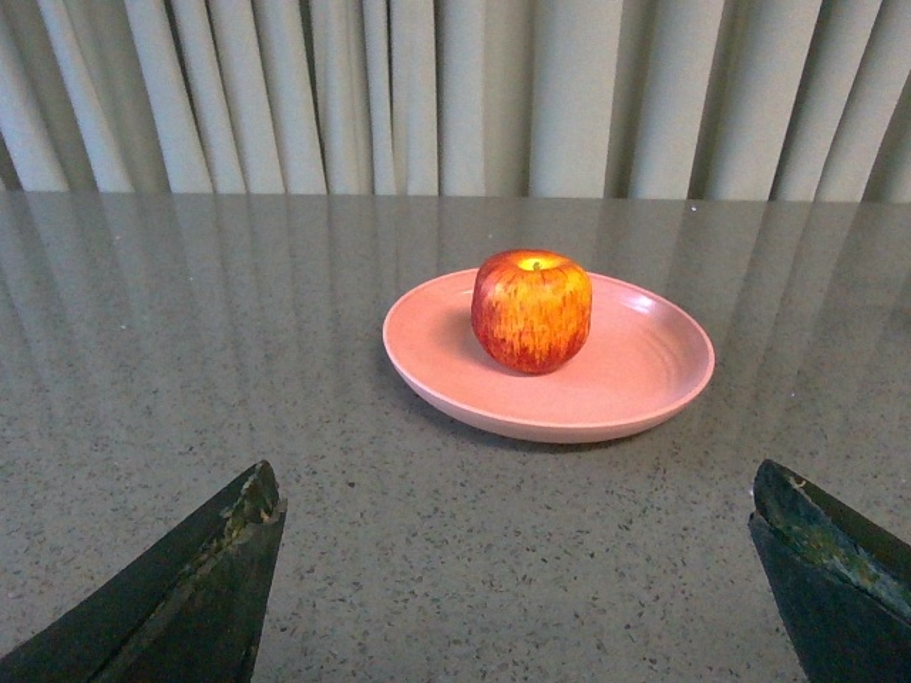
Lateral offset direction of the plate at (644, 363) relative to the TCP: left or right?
Right

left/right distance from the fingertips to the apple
Right 33 mm

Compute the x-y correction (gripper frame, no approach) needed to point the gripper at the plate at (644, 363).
Right 107 mm, down 111 mm

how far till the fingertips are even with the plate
219 mm

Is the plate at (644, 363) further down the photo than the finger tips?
No

